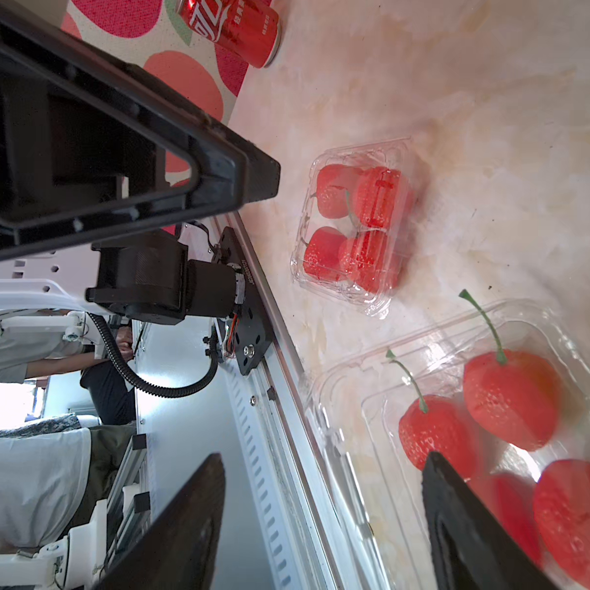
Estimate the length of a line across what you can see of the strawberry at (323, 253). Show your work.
Actual span ≈ 3.9 cm
Opposite edges: (323, 280), (325, 226)
Span in the image = √((325 − 323)² + (280 − 226)²) = 54 px
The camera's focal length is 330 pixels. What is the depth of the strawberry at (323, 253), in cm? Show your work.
Depth = focal length × actual span ÷ span in the image = 330 × 3.9 ÷ 54 = 23.8 cm
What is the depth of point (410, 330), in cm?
21.6
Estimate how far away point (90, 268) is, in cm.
28.9
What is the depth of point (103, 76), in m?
0.081
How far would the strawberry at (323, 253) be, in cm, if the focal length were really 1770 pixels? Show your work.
Depth = focal length × actual span ÷ span in the image = 1770 × 3.9 ÷ 54 = 127.8 cm
